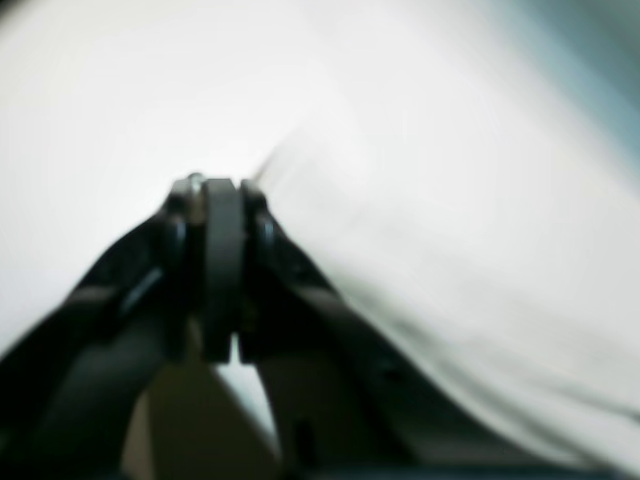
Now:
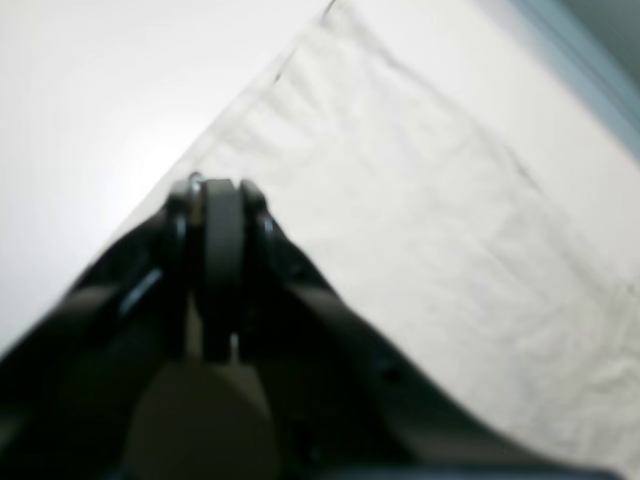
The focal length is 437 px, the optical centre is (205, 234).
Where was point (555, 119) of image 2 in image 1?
[632, 227]
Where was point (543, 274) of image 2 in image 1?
[639, 444]
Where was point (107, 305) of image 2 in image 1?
on the gripper
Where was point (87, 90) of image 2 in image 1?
hidden
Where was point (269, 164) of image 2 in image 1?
hidden
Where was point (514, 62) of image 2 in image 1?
[578, 162]
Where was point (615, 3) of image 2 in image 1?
out of view
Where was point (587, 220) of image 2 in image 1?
out of view
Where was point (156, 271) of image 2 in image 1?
on the gripper
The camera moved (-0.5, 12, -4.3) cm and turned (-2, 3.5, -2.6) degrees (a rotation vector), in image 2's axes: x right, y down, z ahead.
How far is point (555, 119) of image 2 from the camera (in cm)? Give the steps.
In image 1: (632, 227)
Lens distortion: too large to triangulate
Estimated depth: about 46.1 cm
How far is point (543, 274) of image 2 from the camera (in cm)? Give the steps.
In image 1: (639, 444)
Lens distortion: too large to triangulate
Estimated depth: about 37.7 cm
